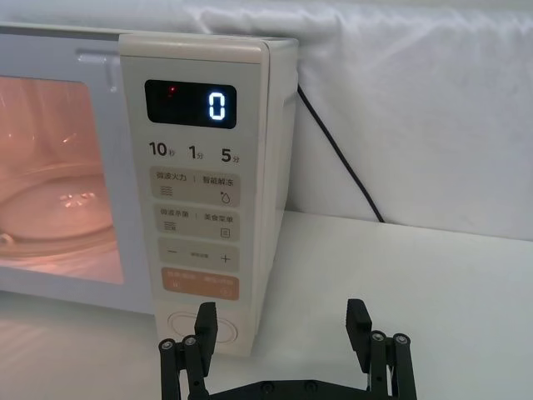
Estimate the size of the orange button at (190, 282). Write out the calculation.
Physical size ≈ 5.8 cm
Opposite edges: (162, 278), (238, 289)
Apparent size = sqrt((238 - 162)^2 + (289 - 278)^2) = 77 px
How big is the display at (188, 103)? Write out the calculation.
Physical size ≈ 5.2 cm
Opposite edges: (146, 100), (236, 107)
Apparent size = sqrt((236 - 146)^2 + (107 - 100)^2) = 90 px
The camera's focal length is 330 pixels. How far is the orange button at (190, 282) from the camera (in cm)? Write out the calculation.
Depth = focal length * physical size / apparent size = 330 * 5.8 / 77 = 24.9 cm
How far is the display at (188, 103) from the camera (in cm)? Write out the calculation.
Depth = focal length * physical size / apparent size = 330 * 5.2 / 90 = 19.1 cm
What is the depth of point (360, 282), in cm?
39.4
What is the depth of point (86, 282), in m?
0.274
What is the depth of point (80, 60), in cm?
18.2
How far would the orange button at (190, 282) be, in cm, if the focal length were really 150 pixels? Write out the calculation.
Depth = focal length * physical size / apparent size = 150 * 5.8 / 77 = 11.3 cm
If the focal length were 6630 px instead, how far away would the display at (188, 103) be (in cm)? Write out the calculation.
Depth = focal length * physical size / apparent size = 6630 * 5.2 / 90 = 383.1 cm
